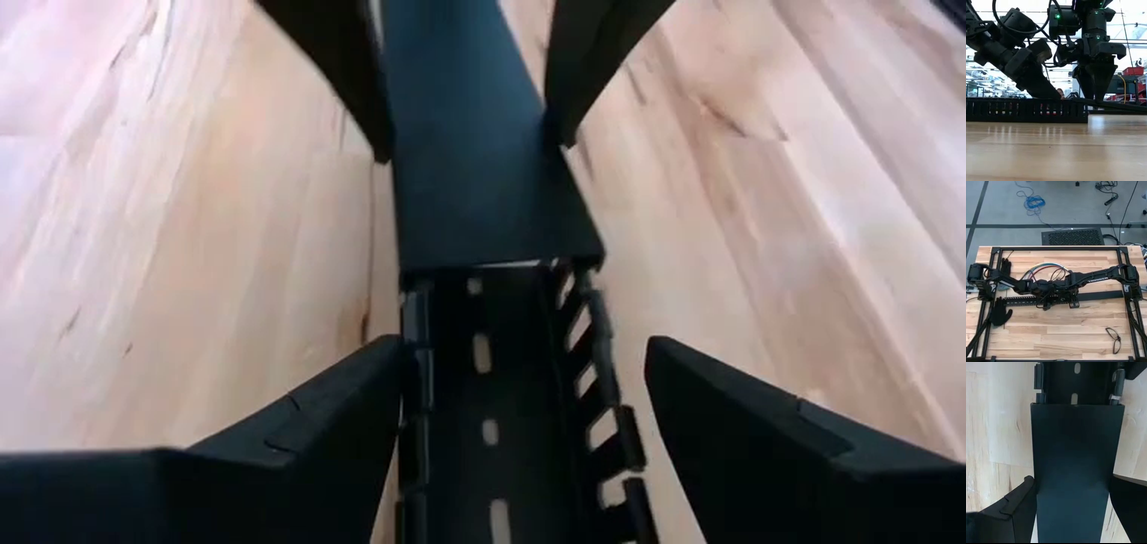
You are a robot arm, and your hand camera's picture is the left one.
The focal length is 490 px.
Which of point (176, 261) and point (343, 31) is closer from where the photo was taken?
point (343, 31)

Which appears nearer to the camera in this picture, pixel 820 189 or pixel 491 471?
pixel 491 471

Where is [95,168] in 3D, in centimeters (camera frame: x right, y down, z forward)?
(-14.1, -3.9, 17.4)

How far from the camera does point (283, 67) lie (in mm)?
219

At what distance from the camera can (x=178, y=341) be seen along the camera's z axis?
5.68 inches

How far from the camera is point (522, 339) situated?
141 millimetres

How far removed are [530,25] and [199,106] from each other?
0.561 ft

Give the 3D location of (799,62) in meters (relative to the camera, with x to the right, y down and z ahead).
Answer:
(0.181, -0.124, 0.280)

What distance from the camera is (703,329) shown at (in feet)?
0.559

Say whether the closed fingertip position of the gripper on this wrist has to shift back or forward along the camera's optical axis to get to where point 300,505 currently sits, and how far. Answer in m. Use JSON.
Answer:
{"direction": "back", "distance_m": 0.052}

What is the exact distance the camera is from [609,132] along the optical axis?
0.222 meters

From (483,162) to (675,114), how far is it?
0.149 meters

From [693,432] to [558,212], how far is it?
0.060 meters

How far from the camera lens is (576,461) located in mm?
125

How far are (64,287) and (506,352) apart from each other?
0.137 m

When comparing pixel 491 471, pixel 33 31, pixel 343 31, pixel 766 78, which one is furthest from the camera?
pixel 766 78

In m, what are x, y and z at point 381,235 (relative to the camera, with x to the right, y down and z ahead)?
(-0.038, -0.015, 0.175)

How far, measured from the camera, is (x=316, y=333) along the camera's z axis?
15.1 centimetres

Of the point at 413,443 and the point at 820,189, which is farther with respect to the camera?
the point at 820,189

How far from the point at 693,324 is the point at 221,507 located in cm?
16.0

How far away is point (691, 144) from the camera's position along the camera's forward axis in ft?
0.739

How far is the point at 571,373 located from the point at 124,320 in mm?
133

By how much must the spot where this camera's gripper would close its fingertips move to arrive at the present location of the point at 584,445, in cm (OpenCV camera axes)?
(1.4, 2.2, 1.0)

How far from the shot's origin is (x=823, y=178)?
225 millimetres

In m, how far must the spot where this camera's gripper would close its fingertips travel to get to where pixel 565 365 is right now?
0.026

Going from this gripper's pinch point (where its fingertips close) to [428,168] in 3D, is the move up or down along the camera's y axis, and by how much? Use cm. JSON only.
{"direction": "up", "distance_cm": 4.7}

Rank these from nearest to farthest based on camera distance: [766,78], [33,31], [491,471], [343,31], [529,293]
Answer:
[343,31] < [491,471] < [529,293] < [33,31] < [766,78]
